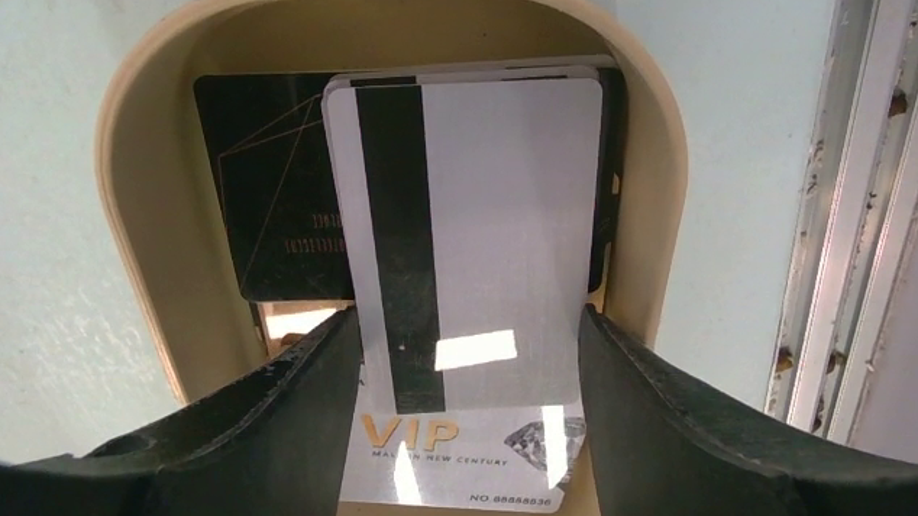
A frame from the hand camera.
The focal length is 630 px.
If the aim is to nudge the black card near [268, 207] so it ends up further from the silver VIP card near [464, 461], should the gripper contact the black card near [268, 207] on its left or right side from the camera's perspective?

right

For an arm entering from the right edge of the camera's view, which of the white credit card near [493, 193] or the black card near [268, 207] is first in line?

the white credit card

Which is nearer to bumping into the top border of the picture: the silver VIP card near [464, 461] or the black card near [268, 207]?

the black card

